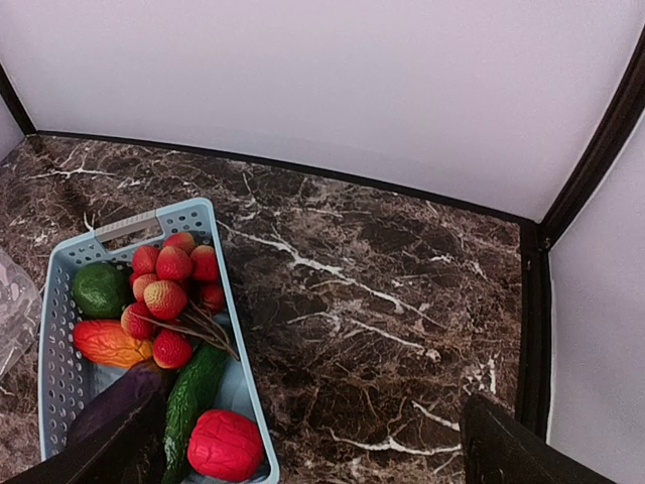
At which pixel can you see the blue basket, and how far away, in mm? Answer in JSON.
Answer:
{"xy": [60, 304], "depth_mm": 311}

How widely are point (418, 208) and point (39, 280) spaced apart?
56.1 cm

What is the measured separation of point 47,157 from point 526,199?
2.965 feet

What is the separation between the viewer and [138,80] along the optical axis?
490 millimetres

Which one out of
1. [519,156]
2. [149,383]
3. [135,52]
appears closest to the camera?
[149,383]

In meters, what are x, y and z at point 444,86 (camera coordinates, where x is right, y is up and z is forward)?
(0.155, 0.185, 0.359)

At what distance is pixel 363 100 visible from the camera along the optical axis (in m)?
0.413

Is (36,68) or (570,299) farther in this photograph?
(36,68)

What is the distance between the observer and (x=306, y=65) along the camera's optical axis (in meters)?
0.397

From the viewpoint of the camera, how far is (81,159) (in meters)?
0.560

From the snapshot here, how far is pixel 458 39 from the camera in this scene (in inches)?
12.21

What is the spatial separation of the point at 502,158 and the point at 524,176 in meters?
0.045

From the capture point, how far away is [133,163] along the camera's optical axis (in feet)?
1.760

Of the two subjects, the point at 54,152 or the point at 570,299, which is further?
the point at 54,152

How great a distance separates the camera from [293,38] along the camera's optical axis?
37.3cm

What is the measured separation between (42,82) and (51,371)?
0.666 meters

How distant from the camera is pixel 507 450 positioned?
6.5cm

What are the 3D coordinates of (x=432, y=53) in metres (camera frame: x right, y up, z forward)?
(0.135, 0.213, 0.334)
